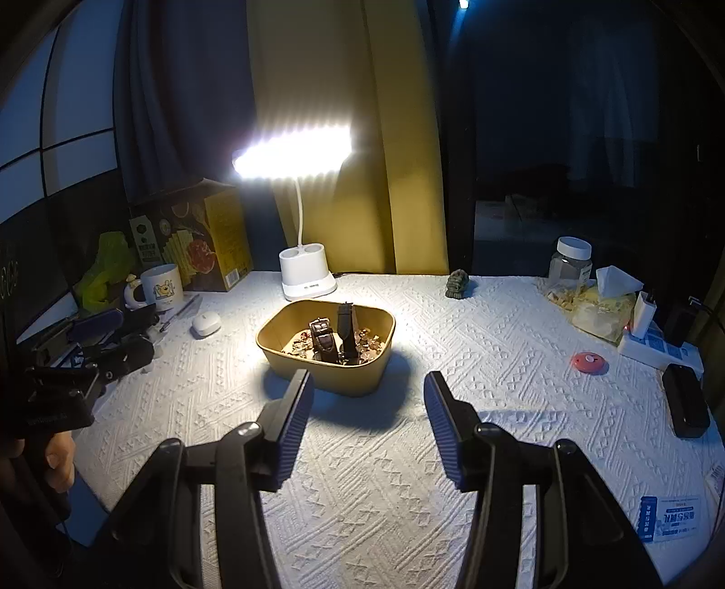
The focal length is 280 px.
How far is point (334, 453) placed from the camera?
245 millimetres

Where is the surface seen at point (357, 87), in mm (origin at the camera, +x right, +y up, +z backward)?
(-16, 381, -379)

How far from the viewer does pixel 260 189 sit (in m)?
0.56

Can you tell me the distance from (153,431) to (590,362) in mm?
578

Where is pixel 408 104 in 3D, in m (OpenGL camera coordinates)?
(0.067, 0.319, -0.358)

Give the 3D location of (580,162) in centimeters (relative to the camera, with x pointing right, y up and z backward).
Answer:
(44.4, 29.3, -39.2)

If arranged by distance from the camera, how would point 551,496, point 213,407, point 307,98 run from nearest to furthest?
point 551,496 < point 213,407 < point 307,98

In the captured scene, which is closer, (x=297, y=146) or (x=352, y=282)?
(x=297, y=146)

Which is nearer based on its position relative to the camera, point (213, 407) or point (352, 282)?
point (213, 407)

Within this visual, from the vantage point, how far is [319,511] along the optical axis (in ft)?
0.62

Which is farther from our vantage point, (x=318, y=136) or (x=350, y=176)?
(x=350, y=176)

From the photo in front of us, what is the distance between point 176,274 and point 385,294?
0.46 m

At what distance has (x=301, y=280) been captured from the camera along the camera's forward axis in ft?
1.76

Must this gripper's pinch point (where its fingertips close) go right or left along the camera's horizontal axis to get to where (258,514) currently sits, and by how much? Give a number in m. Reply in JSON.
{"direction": "left", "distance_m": 0.026}

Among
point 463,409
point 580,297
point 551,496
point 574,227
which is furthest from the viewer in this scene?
point 574,227

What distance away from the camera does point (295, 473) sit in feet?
0.74

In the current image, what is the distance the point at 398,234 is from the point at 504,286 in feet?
0.75

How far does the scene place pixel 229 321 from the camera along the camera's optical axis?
46.3cm

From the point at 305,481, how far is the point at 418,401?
14.8 cm

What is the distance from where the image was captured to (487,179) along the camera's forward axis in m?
0.46

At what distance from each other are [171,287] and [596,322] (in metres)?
0.79

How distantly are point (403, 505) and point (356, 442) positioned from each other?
0.08 m

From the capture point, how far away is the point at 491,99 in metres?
0.38

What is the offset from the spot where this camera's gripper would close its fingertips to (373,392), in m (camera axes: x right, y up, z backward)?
(0.006, -0.066, -0.181)

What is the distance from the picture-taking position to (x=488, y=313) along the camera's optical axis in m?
0.42

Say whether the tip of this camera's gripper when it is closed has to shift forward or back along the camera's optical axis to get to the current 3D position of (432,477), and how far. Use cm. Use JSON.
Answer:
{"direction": "forward", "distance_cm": 8.2}

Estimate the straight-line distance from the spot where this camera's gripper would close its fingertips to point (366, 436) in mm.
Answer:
164
